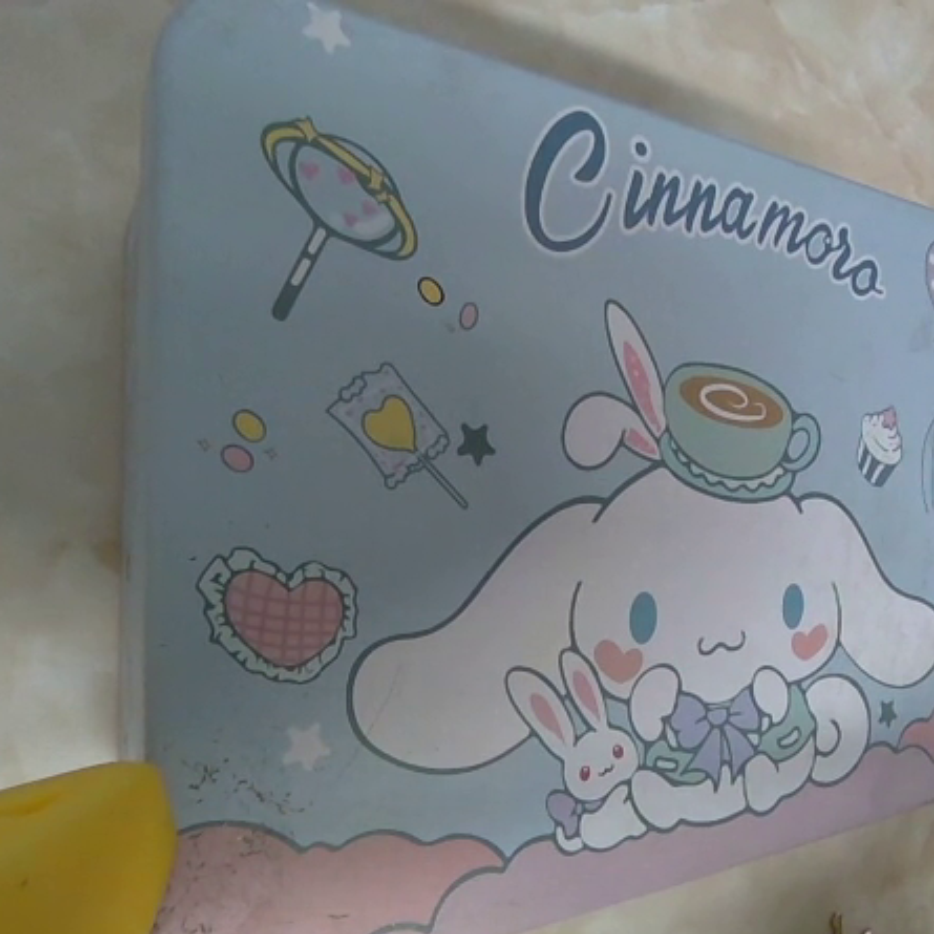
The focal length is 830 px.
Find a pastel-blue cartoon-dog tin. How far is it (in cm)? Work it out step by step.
Location: (559, 414)
Opposite edges: (554, 920), (564, 86)
Apparent size = sqrt((564 - 554)**2 + (920 - 86)**2) = 834 px
True size ~ 12.8 cm
Distance from the camera = focal length * true size / apparent size = 830 * 12.8 / 834 = 12.7 cm
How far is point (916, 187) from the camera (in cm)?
29.7
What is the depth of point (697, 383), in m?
0.141
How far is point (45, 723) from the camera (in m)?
0.152
